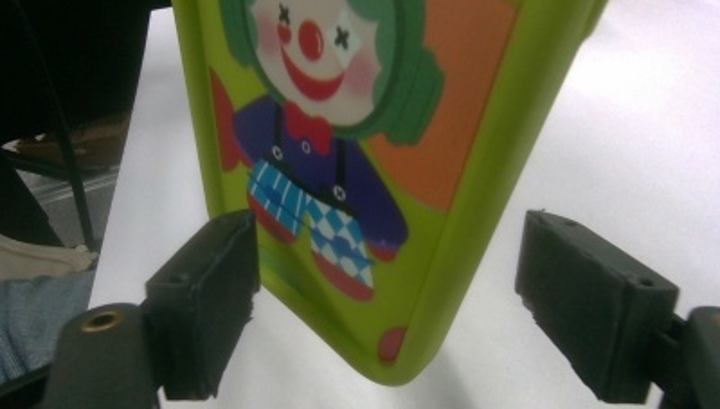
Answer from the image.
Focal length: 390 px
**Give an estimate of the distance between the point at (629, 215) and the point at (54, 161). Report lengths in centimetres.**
124.9 centimetres.

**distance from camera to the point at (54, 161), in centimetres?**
100.8 centimetres.

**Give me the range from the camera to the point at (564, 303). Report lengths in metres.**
0.087 metres.

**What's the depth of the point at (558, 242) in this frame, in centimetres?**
8.7 centimetres.

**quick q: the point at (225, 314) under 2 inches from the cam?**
No.

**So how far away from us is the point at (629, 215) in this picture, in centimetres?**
18.1 centimetres.

